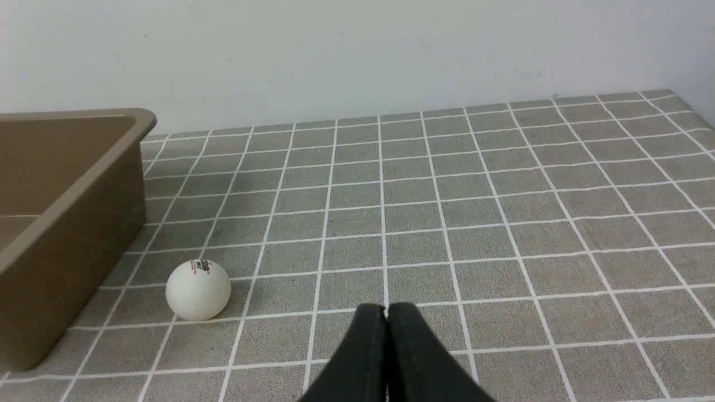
(1) Checking: how far is the point at (167,248) from my camera right now?
[1] 420 mm
[2] 239 mm
Solution: 1
(2) Between the point at (542,363) and the point at (249,183), how much farther out is the latter?
[1] 384 mm
[2] 180 mm
Solution: 1
(3) Which one is closer to the lens, the point at (37,367) or the point at (8,47), in this image?
[1] the point at (8,47)
[2] the point at (37,367)
Solution: 2
(4) The point at (212,58): more than 300 mm from the lens or not?
[1] Yes
[2] No
Solution: 1
